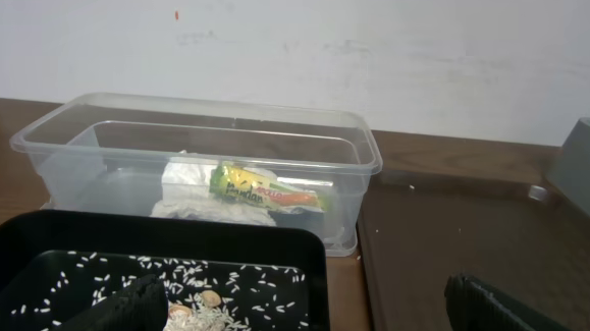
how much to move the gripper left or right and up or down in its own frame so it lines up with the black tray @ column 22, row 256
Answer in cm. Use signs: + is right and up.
(-24.3, -11.5)
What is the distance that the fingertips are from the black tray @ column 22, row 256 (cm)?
30.9
